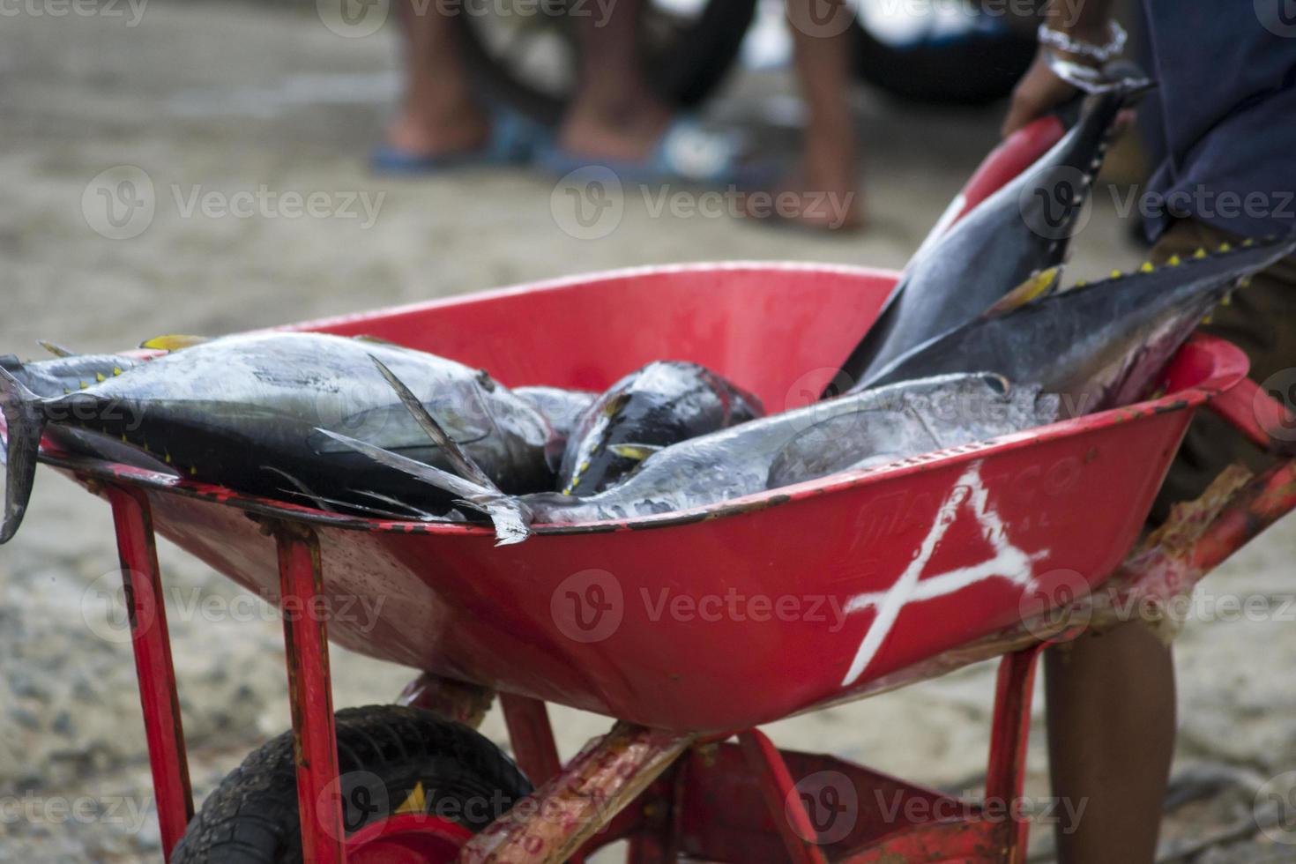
Say the depth of the metal bracelet at column 1085, row 46.
Approx. 5 ft.

Figure out the length of the wheelbarrow tray.
Approx. 3 ft.

Can you estimate how far the wheelbarrow tray at column 714, row 563 is from the metal bracelet at column 1085, row 46?
Approx. 2 ft.

